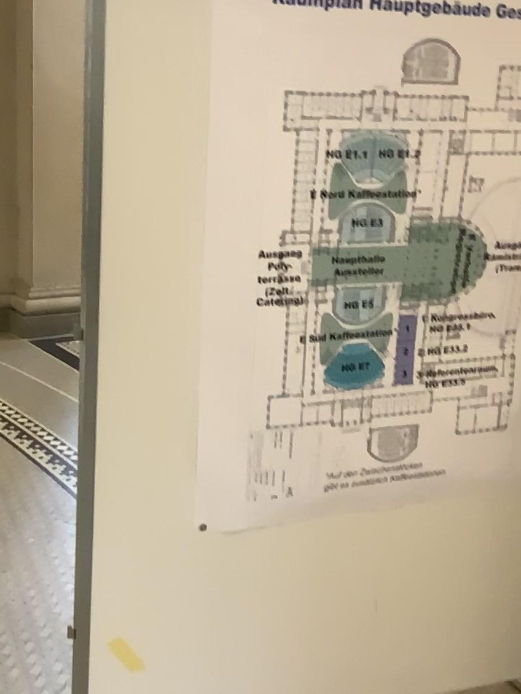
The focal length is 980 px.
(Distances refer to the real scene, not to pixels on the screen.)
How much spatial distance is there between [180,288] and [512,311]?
74 cm

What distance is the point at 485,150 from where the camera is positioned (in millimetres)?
1946

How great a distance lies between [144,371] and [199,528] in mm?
356

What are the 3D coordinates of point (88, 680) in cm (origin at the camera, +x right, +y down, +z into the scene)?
(-34, 66, 192)

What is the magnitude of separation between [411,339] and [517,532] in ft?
1.96

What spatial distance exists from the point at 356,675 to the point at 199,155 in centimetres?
123

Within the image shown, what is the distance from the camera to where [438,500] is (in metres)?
2.15

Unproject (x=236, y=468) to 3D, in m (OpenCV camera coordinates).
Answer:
(-0.05, 0.24, 1.92)

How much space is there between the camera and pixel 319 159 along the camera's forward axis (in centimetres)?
182

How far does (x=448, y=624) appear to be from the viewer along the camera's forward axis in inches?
89.7

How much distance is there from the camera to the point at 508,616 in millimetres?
2344

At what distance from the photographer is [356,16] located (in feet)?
5.80

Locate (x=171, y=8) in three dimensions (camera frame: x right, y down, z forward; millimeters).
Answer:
(-148, -563, 1634)

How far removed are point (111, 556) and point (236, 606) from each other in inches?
12.3

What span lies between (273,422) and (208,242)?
39cm

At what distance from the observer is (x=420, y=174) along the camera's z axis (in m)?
1.91

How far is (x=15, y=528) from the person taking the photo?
3273mm

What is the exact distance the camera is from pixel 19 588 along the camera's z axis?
114 inches
